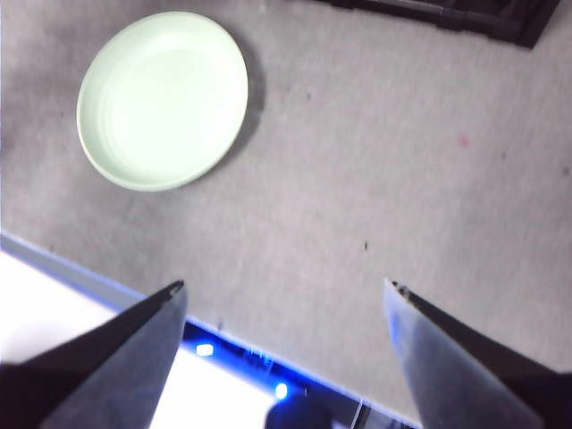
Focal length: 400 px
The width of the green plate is 20 cm.
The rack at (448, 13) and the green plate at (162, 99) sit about 31 cm from each other.
